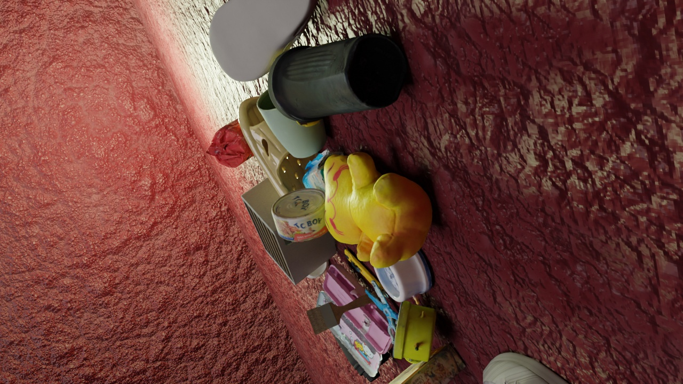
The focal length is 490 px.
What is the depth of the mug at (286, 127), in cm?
76.5
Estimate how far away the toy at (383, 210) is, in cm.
62.0
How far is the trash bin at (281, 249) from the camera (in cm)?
100.0
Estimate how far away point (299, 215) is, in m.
0.698
